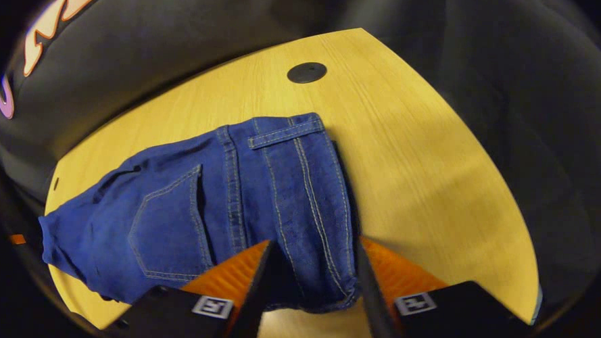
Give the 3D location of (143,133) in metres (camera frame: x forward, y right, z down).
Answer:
(0.295, -0.271, -0.063)

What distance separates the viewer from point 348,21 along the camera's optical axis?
0.976ft

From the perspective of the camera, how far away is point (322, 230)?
145mm

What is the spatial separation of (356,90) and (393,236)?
18.3cm

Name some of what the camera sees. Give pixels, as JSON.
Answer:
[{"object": "back pocket", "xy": [169, 224]}]

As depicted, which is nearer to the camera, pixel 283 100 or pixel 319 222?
pixel 319 222

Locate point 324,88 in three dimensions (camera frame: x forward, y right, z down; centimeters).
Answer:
(24.1, 2.8, -10.8)

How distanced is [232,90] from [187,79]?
5.94 inches

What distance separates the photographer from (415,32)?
11.36 inches

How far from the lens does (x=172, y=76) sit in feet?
1.07

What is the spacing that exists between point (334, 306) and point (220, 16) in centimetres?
42.8

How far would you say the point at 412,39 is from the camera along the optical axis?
0.31m

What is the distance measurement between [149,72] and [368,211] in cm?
44.3

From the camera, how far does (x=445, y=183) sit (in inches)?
6.02

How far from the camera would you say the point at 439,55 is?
1.038 feet

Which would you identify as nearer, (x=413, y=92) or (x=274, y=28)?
(x=413, y=92)

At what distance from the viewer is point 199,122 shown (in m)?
0.27

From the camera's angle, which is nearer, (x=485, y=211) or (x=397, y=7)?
(x=485, y=211)
